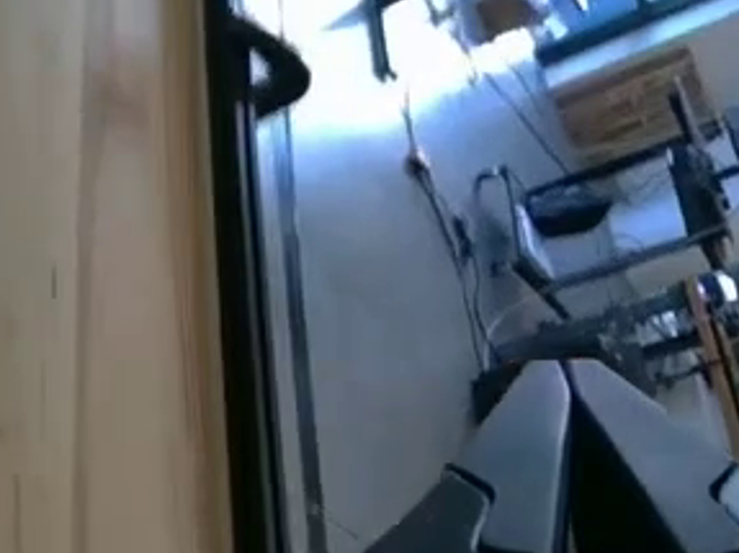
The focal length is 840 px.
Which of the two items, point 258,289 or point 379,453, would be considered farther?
point 379,453

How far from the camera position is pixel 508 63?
191.45 inches

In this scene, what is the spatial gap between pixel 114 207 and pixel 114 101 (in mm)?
63

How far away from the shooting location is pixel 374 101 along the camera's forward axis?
301.3cm

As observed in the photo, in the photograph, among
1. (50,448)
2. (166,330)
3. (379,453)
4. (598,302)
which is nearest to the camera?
(50,448)

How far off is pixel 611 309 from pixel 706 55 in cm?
261.3

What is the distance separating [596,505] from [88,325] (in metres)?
0.34

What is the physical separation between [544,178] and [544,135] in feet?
1.51

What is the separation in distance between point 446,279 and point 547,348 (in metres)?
0.45

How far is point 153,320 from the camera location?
0.43 meters

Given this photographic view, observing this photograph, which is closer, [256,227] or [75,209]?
[75,209]

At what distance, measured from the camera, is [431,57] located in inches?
144.45

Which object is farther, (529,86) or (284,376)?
(529,86)

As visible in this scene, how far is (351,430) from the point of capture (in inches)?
86.34

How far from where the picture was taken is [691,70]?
4.99 m

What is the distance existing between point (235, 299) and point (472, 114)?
362.1 cm

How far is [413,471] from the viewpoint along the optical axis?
2406 mm

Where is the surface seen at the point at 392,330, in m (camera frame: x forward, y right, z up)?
(2.576, 0.080, -0.163)

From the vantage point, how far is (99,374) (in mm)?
391

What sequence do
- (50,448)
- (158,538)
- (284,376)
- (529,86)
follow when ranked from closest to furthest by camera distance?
(50,448)
(158,538)
(284,376)
(529,86)

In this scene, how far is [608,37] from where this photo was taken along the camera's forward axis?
5.23 m

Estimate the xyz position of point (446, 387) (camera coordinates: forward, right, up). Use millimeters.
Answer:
(2779, 264, -366)

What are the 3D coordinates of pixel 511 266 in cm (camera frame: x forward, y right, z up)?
(362.6, 62.9, 4.6)
